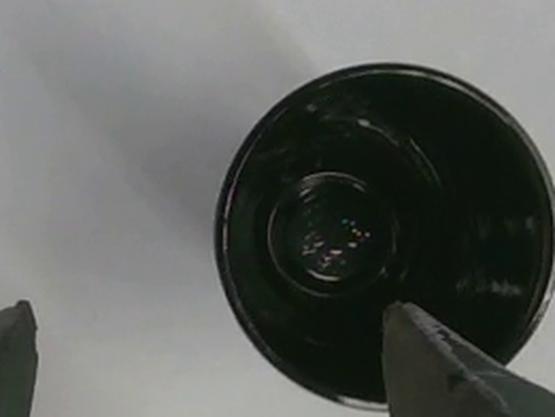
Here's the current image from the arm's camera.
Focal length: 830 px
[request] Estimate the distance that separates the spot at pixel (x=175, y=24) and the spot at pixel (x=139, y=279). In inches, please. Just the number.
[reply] 4.4
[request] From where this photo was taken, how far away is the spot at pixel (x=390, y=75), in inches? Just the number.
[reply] 8.7
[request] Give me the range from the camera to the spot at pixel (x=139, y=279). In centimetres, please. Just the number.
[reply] 35.3
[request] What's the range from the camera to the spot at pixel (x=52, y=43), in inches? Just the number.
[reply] 13.8
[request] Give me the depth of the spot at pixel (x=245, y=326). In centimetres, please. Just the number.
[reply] 21.3
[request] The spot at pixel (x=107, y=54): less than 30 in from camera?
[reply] yep
